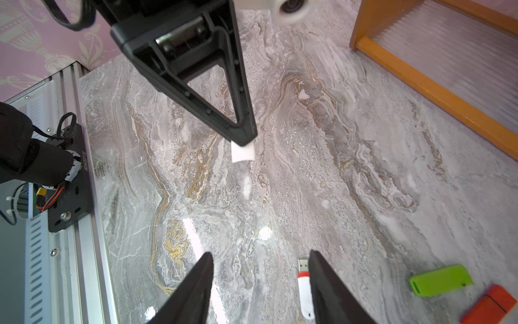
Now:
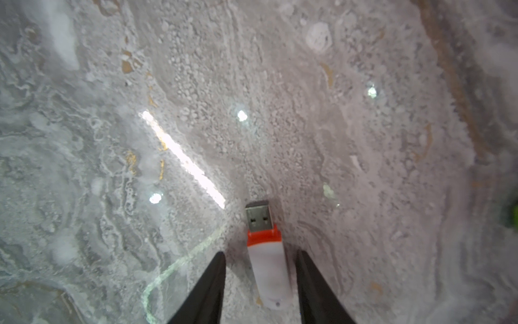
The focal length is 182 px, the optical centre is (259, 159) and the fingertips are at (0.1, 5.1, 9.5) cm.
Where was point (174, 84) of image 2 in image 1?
[278, 209]
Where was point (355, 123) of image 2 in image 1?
[339, 233]
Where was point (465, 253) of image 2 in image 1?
[396, 303]
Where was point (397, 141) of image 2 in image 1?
[355, 242]
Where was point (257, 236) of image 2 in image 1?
[302, 273]
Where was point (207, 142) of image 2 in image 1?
[286, 231]
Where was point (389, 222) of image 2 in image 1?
[358, 279]
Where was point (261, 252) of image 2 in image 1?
[303, 282]
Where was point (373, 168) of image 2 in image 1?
[348, 252]
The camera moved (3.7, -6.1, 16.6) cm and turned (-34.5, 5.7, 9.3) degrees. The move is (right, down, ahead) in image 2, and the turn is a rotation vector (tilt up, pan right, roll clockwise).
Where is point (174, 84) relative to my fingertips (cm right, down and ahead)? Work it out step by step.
In image 1: (278, 209)
Lens distortion: small
With the camera's turn undone = (278, 209) rotated by (34.5, -5.7, -9.3) degrees = (258, 94)
Shift in x = 258 - 174 = 84 px
Pixels from centre = 258 - 259 = -1 px
Depth = (focal length * move right - pixels from centre * move ahead) / shift = (182 * 3.7 - (-1) * 16.6) / 84 = (673.4 - (-16.6)) / 84 = 690 / 84 = 8.2 cm
Right of the camera ≈ -3.9 cm
Down from the camera ≈ -3.1 cm
Offset = (right, down, depth) - fingertips = (-3.9, -3.1, 8.2) - (0.1, 5.1, 9.5) = (-4.0, -8.2, -1.3) cm
Between the fingers? no
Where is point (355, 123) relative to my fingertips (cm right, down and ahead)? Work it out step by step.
In image 1: (339, 233)
Lens distortion: small
With the camera's turn undone = (339, 233) rotated by (34.5, -5.7, -9.3) degrees = (317, 107)
Shift in x = 317 - 355 = -38 px
Pixels from centre = 317 - 259 = 58 px
Depth = (focal length * move right - pixels from centre * move ahead) / shift = (182 * 3.7 - 58 * 16.6) / (-38) = (673.4 - 962.8) / (-38) = -289.4 / (-38) = 7.6 cm
Right of the camera = (x - centre x) * depth / focal length = (355 - 259) * 7.6 / 182 = 4.0 cm
Down from the camera = (y - centre y) * depth / focal length = (123 - 159) * 7.6 / 182 = -1.5 cm
Offset = (right, down, depth) - fingertips = (4.0, -1.5, 7.6) - (0.1, 5.1, 9.5) = (3.9, -6.6, -1.9) cm
Between the fingers? no
